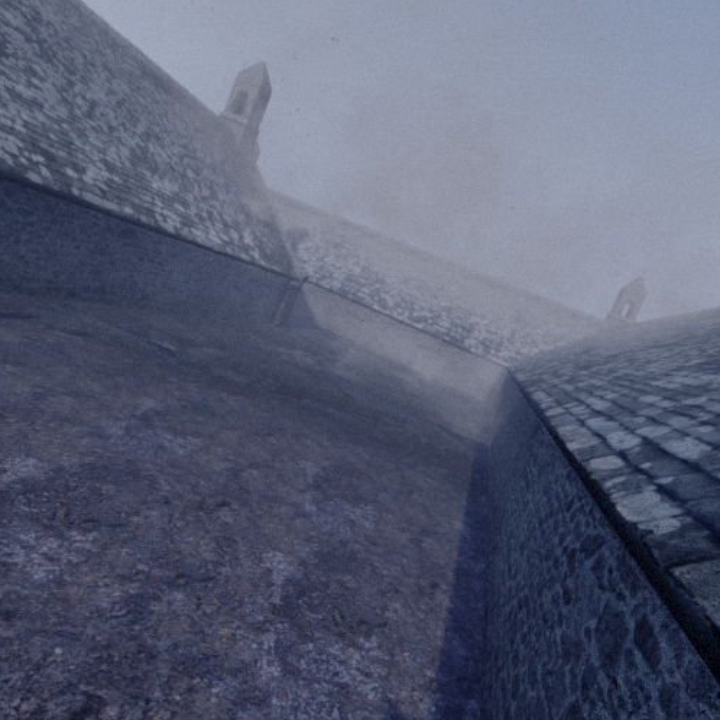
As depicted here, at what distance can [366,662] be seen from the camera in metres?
4.96

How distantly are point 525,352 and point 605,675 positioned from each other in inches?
1248

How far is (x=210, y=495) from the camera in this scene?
22.5 ft

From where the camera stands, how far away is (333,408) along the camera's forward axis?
14213mm

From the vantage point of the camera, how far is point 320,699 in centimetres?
432

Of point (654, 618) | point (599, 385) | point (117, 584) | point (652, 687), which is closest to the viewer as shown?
point (652, 687)

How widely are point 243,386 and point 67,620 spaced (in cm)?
868

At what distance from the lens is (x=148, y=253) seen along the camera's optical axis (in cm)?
1579

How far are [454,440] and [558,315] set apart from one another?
77.0 feet

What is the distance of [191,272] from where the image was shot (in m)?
18.2

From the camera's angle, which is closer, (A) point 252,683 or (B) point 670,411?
(A) point 252,683

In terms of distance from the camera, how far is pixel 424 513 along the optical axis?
9315mm

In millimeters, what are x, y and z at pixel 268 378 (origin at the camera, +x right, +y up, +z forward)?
(-2828, -551, 14538)

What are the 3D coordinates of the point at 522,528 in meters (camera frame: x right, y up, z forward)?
(2.37, -2.44, 6.67)

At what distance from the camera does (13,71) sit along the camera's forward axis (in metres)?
12.2

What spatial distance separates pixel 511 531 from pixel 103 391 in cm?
764

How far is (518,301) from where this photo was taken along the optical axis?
3655 cm

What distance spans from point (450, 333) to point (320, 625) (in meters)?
29.3

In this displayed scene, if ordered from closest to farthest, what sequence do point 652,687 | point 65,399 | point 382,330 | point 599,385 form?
point 652,687
point 65,399
point 599,385
point 382,330

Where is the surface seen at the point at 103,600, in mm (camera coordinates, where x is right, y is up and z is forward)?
(-2374, -2234, 4427)

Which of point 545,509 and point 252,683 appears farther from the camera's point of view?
point 545,509

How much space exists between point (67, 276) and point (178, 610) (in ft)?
39.4

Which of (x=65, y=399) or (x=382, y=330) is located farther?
(x=382, y=330)
